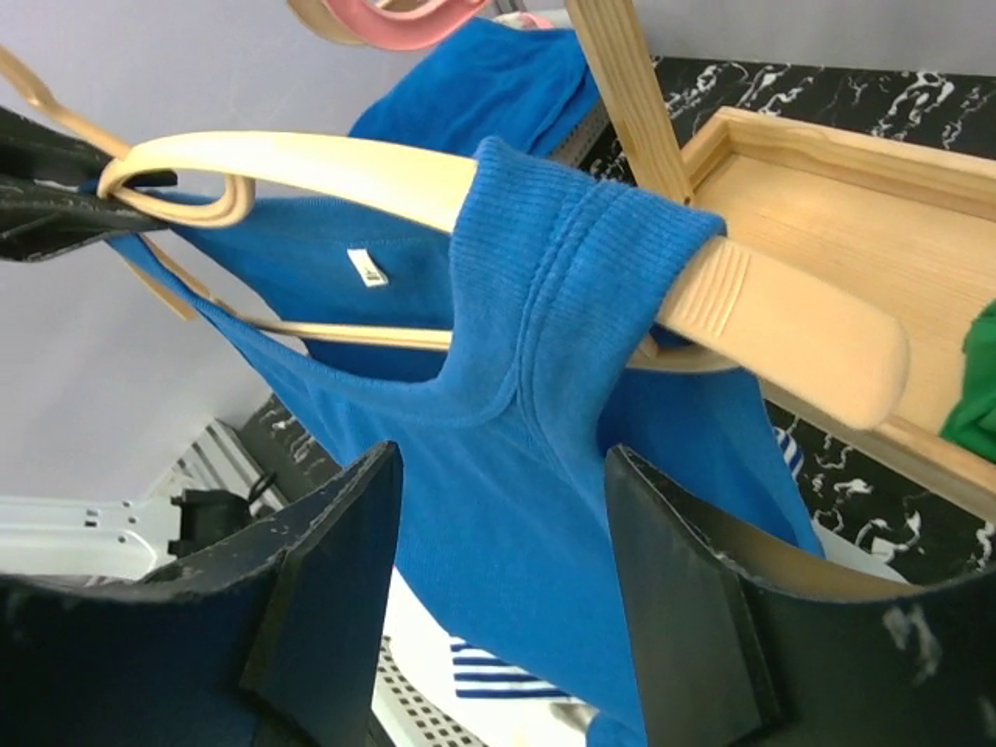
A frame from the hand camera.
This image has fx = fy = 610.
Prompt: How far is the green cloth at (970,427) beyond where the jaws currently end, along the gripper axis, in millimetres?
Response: 143 millimetres

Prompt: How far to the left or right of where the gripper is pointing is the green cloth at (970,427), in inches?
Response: right: 11.8 inches

